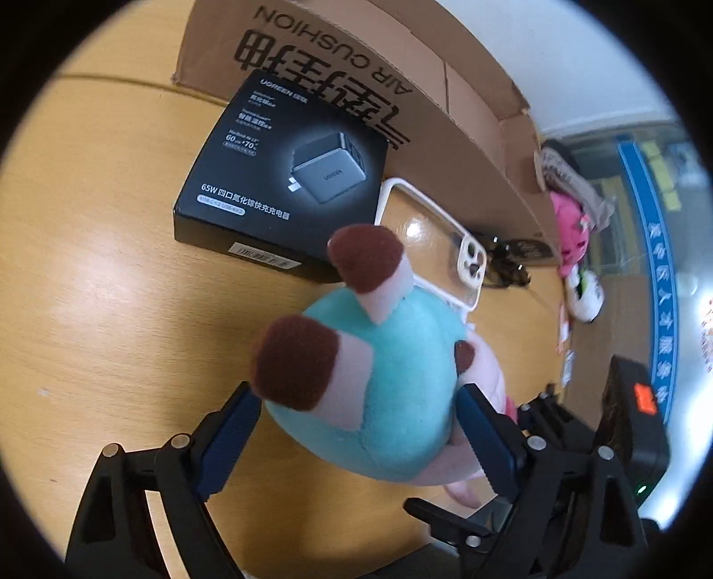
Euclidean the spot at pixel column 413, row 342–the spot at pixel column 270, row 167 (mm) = 103
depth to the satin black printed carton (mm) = 121
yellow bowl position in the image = No yellow bowl in view
